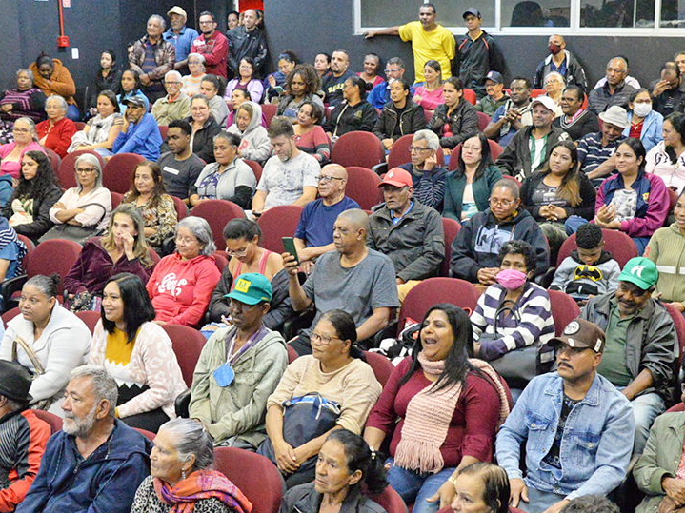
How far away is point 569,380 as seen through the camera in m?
3.72

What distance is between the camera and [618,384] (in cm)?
431

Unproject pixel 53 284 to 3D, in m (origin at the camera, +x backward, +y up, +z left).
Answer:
(-4.82, -0.13, 1.28)

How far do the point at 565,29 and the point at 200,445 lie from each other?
26.0 ft

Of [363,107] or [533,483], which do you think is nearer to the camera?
[533,483]

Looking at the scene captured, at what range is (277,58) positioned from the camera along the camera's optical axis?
12.2m

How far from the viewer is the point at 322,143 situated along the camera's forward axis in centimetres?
837

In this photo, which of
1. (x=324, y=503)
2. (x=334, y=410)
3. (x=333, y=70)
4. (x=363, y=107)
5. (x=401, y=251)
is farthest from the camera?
(x=333, y=70)

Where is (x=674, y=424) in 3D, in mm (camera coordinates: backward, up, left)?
(-3588, -588, -1159)

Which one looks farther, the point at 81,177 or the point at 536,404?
the point at 81,177

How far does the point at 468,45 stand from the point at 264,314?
21.3 feet

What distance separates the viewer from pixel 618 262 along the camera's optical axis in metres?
5.34

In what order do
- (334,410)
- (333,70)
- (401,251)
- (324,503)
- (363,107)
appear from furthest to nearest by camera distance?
(333,70)
(363,107)
(401,251)
(334,410)
(324,503)

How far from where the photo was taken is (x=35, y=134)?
8623mm

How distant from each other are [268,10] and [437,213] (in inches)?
272

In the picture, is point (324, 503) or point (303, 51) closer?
point (324, 503)

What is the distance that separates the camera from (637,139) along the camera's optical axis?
6.98 m

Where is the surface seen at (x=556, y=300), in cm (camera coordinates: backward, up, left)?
(-476, -20, -98)

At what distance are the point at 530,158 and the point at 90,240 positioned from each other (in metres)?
2.84

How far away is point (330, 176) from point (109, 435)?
2.49 meters

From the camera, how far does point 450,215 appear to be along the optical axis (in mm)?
6459

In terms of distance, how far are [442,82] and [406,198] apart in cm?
463

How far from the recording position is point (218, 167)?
7.58m
